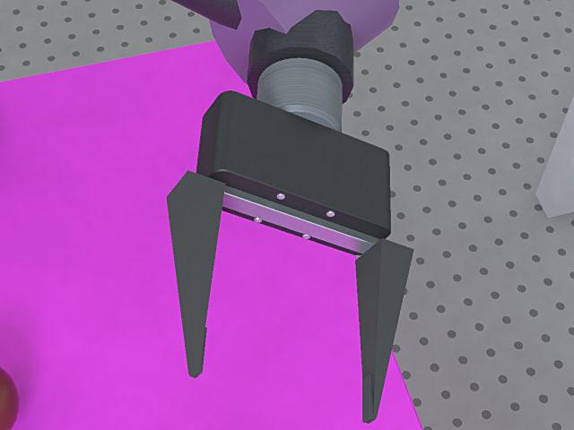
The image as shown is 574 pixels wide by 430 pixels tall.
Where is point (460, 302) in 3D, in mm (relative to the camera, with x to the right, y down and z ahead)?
(284, 143, 1627)

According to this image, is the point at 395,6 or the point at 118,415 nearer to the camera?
the point at 395,6

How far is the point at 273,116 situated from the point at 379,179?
3.12 inches

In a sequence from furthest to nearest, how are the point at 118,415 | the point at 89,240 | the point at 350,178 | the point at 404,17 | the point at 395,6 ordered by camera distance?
the point at 404,17
the point at 89,240
the point at 118,415
the point at 395,6
the point at 350,178

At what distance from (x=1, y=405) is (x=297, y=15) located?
34.4 centimetres

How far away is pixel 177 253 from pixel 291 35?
0.568ft

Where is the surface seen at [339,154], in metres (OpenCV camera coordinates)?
(0.033, -0.038, 0.620)

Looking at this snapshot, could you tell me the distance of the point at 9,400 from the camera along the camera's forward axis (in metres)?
0.72

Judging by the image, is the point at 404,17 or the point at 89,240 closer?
the point at 89,240

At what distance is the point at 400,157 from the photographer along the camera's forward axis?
1794mm

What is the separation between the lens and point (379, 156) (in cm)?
63.8

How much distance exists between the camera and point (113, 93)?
0.94m

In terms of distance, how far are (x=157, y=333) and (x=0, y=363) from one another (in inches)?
4.89

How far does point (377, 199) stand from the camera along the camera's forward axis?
0.62 m

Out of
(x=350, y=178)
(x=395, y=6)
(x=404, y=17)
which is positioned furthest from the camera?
(x=404, y=17)

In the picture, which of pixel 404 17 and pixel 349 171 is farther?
pixel 404 17

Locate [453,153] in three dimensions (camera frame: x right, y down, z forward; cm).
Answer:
(30.1, -11.1, 180.2)

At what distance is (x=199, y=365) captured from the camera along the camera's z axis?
0.52m

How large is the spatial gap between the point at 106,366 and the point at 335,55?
0.32 metres

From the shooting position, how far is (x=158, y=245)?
0.85 m

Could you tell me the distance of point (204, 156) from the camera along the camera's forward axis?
0.59 meters

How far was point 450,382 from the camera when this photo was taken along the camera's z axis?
1.55m

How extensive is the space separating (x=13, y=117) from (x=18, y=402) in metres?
0.30
